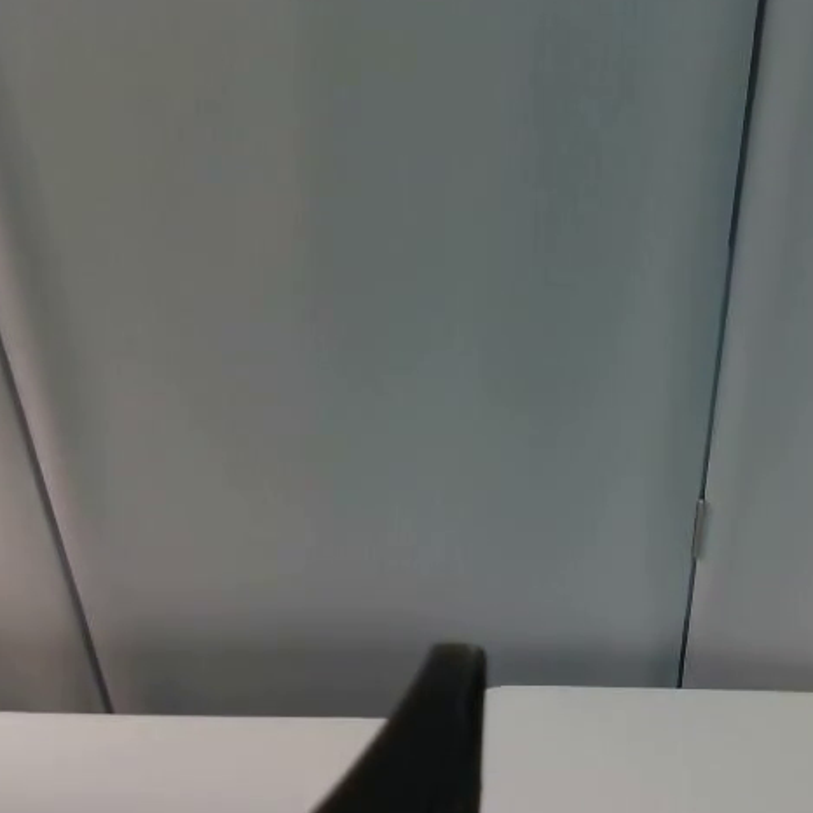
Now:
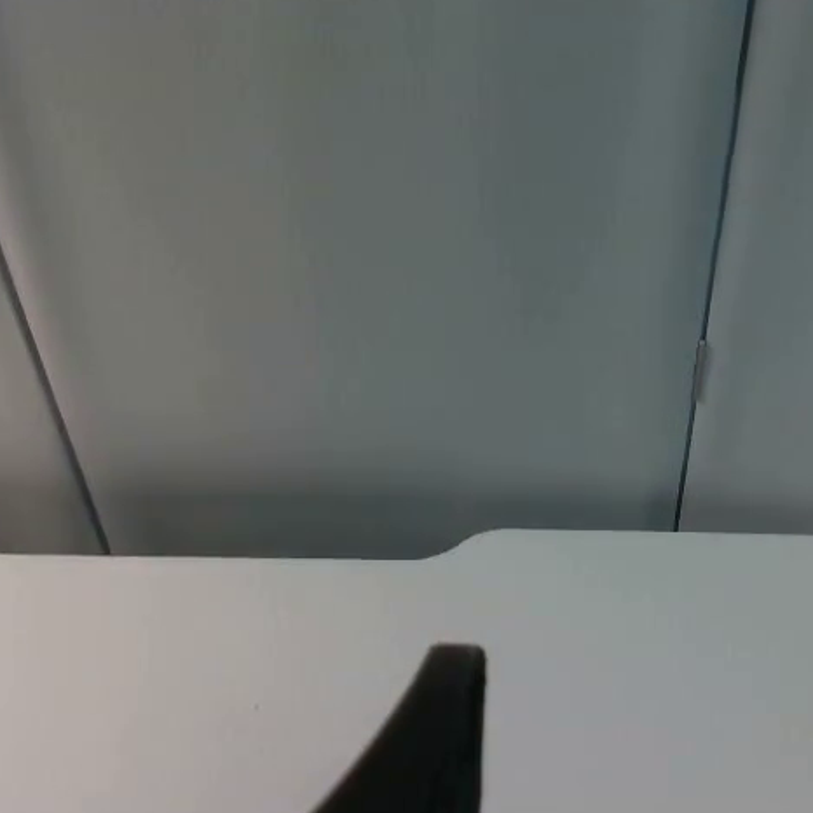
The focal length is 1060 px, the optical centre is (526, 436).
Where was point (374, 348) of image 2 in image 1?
[380, 503]
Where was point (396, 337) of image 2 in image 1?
[403, 493]
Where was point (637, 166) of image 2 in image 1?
[635, 335]
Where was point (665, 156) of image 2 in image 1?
[662, 326]
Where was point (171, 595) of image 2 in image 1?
[170, 753]
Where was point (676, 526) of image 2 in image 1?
[678, 681]
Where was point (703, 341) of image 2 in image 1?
[702, 499]
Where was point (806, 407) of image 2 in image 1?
[805, 564]
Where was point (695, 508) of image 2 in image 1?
[697, 664]
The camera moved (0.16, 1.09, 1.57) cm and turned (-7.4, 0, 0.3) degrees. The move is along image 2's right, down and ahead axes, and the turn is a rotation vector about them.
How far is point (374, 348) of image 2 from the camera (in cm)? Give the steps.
Match in image 1: (380, 503)
Lens distortion: small
Corrected for the turn = (380, 503) rotated by (7.4, 0, -0.3) degrees = (380, 367)
Shift in y = 367 - 348 = 19 px
Pixels from centre = 367 - 436 = -69 px
Depth = (focal length × move down - pixels from centre × move ahead) / shift = (1060 × 1.09 - (-69) × 1.57) / 19 = (1155.4 - (-108.33)) / 19 = 1263.73 / 19 = 66.5 cm
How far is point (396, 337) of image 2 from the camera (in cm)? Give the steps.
Match in image 1: (403, 493)
Lens distortion: small
Corrected for the turn = (403, 493) rotated by (7.4, 0, -0.3) degrees = (403, 357)
Shift in y = 357 - 337 = 20 px
Pixels from centre = 357 - 436 = -79 px
Depth = (focal length × move down - pixels from centre × move ahead) / shift = (1060 × 1.09 - (-79) × 1.57) / 20 = (1155.4 - (-124.03)) / 20 = 1279.43 / 20 = 64.0 cm
